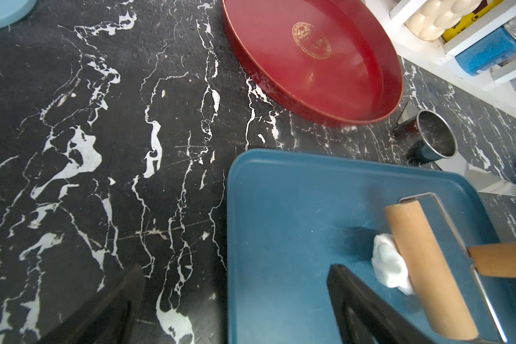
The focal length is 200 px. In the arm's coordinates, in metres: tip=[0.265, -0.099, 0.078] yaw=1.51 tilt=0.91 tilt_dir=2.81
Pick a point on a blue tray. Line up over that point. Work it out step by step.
Blue tray: at (306, 203)
Where the gripper would land: (208, 265)
Gap right in the picture: about 0.099 m
Gap up in the picture: about 0.051 m
Picture right, in the arm's axes = (cos(yaw), sin(yaw)) = (cos(1.51), sin(1.51)) = (0.061, 0.998)
Picture up, in the arm's axes = (-sin(yaw), cos(yaw)) = (-0.998, 0.061)
Move = gap right * picture right + gap up * picture up = 0.099 * (0.061, 0.998) + 0.051 * (-0.998, 0.061) = (-0.045, 0.102) m
Goal = tip + move = (0.265, -0.099) + (-0.045, 0.102) = (0.220, 0.003) m
Length of the move = sqrt((-0.045)^2 + 0.102^2) = 0.111 m
Lined up already (within 0.02 m)? 0.111 >= 0.02, so no
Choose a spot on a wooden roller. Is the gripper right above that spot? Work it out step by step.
Wooden roller: at (433, 282)
Where the gripper would land: (208, 265)
Gap right in the picture: about 0.180 m
Gap up in the picture: about -0.014 m
Picture right, in the arm's axes = (cos(yaw), sin(yaw)) = (cos(1.51), sin(1.51)) = (0.061, 0.998)
Picture up, in the arm's axes = (-sin(yaw), cos(yaw)) = (-0.998, 0.061)
Move = gap right * picture right + gap up * picture up = 0.180 * (0.061, 0.998) + (-0.014) * (-0.998, 0.061) = (0.025, 0.179) m
Goal = tip + move = (0.265, -0.099) + (0.025, 0.179) = (0.290, 0.080) m
Length of the move = sqrt(0.025^2 + 0.179^2) = 0.181 m
Lined up (within 0.02 m)? 0.181 >= 0.02, so no
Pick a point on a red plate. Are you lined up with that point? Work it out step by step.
Red plate: at (312, 46)
Where the gripper would land: (208, 265)
Gap right in the picture: about 0.146 m
Gap up in the picture: about 0.280 m
Picture right, in the arm's axes = (cos(yaw), sin(yaw)) = (cos(1.51), sin(1.51)) = (0.061, 0.998)
Picture up, in the arm's axes = (-sin(yaw), cos(yaw)) = (-0.998, 0.061)
Move = gap right * picture right + gap up * picture up = 0.146 * (0.061, 0.998) + 0.280 * (-0.998, 0.061) = (-0.271, 0.163) m
Goal = tip + move = (0.265, -0.099) + (-0.271, 0.163) = (-0.006, 0.064) m
Length of the move = sqrt((-0.271)^2 + 0.163^2) = 0.316 m
Lined up (within 0.02 m)? 0.316 >= 0.02, so no
